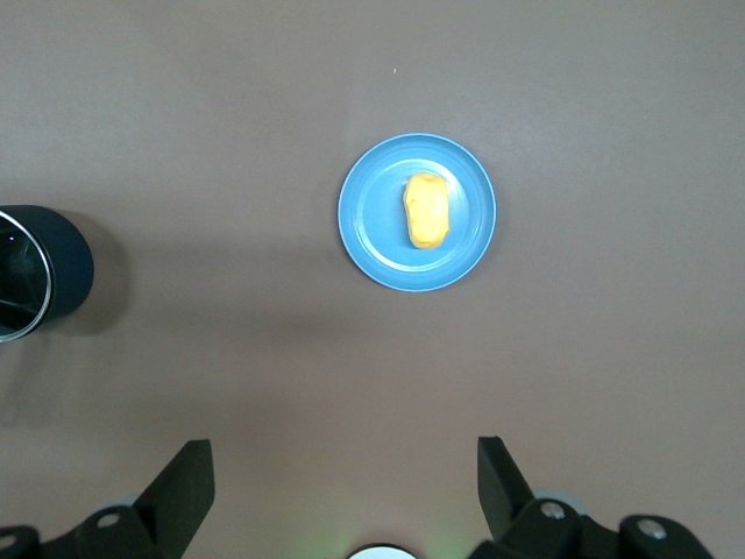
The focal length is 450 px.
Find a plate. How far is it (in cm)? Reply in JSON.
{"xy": [374, 227], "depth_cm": 58.2}
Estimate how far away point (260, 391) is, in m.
0.638
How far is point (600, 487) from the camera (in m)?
0.646
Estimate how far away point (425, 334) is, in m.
0.614
